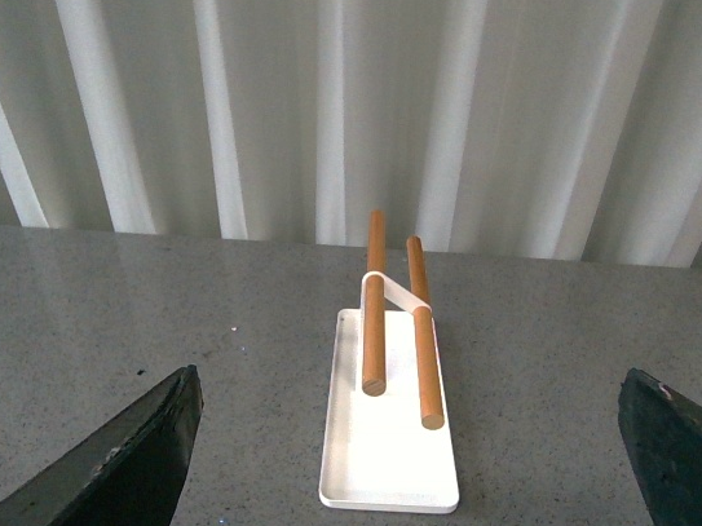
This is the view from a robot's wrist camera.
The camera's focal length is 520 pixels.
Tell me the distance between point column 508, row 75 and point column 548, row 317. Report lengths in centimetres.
29.5 centimetres
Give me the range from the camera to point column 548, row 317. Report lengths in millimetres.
620 millimetres
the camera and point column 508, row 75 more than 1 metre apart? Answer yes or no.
no
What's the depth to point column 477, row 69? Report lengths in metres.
0.608 metres
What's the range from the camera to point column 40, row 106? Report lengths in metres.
0.702 metres
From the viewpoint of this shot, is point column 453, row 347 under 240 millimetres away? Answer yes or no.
no
